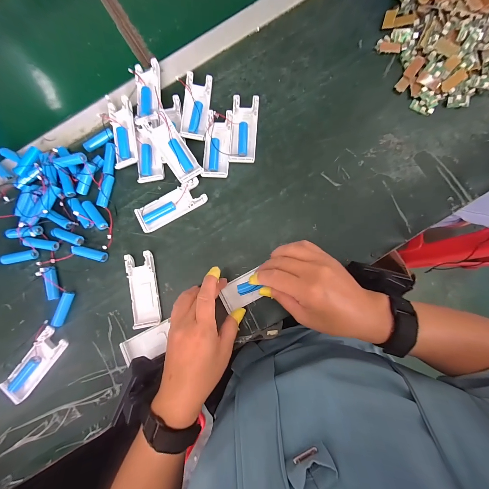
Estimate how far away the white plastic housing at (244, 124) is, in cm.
34.1
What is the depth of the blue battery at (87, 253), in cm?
33.4
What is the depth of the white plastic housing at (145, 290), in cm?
32.4
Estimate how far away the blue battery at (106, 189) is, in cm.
34.6
